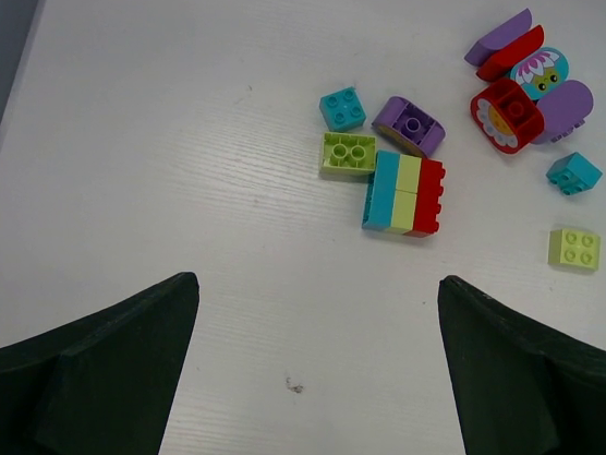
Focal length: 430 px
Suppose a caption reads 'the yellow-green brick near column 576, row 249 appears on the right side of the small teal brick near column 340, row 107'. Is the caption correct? yes
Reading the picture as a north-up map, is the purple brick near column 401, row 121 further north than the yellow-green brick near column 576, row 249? yes
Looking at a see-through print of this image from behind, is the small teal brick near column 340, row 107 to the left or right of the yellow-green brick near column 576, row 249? right
